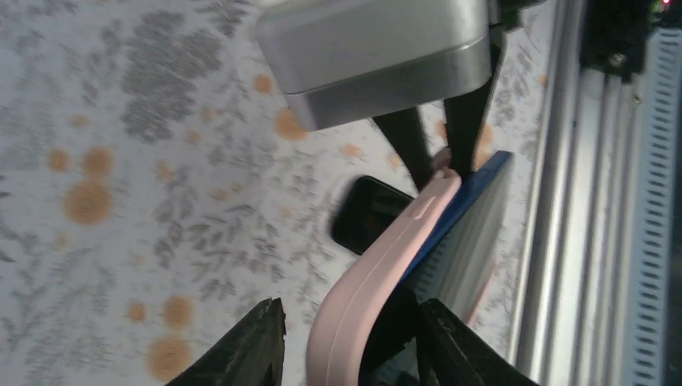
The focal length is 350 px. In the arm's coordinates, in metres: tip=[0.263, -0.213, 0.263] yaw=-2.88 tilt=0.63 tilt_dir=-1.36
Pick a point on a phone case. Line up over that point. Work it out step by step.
Phone case: at (386, 265)
Spot straight below the gripper: (349, 318)
Gap right in the picture ≈ 0.010 m
Gap up in the picture ≈ 0.014 m
Picture right, in the arm's axes = (cos(yaw), sin(yaw)) = (cos(-2.88), sin(-2.88)) = (-0.966, -0.259)
Picture up, in the arm's axes = (-sin(yaw), cos(yaw)) = (0.259, -0.966)
Move = gap right × picture right + gap up × picture up = 0.010 × (-0.966, -0.259) + 0.014 × (0.259, -0.966) = (-0.006, -0.016) m
Goal = tip + move = (0.263, -0.213) + (-0.006, -0.016) = (0.257, -0.229) m
Distance to move = √((-0.006)² + (-0.016)²) = 0.017 m
Lined up before the move (within 0.02 m)? 0.017 < 0.02, so yes
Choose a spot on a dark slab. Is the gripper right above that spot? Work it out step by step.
Dark slab: at (362, 213)
Spot straight below the gripper: (349, 318)
Gap right in the picture ≈ 0.022 m
Gap up in the picture ≈ 0.063 m
Picture right, in the arm's axes = (cos(yaw), sin(yaw)) = (cos(-2.88), sin(-2.88)) = (-0.966, -0.259)
Picture up, in the arm's axes = (-sin(yaw), cos(yaw)) = (0.259, -0.966)
Move = gap right × picture right + gap up × picture up = 0.022 × (-0.966, -0.259) + 0.063 × (0.259, -0.966) = (-0.005, -0.067) m
Goal = tip + move = (0.263, -0.213) + (-0.005, -0.067) = (0.258, -0.280) m
Distance to move = √((-0.005)² + (-0.067)²) = 0.067 m
Lined up (within 0.02 m)? 0.067 ≥ 0.02, so no
